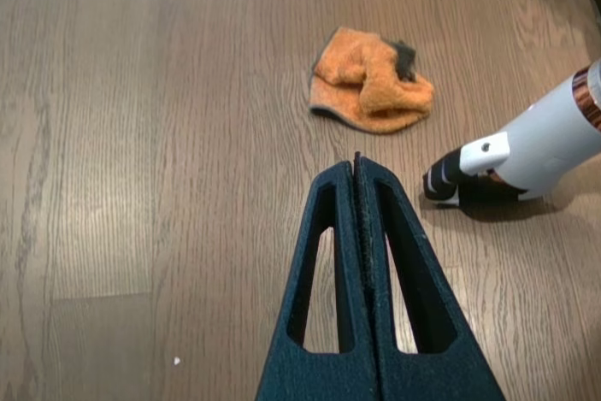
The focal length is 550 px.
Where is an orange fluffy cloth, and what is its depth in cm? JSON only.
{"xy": [370, 91], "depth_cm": 70.3}
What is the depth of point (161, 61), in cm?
78.9
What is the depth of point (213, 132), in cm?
74.4
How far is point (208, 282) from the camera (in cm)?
67.2
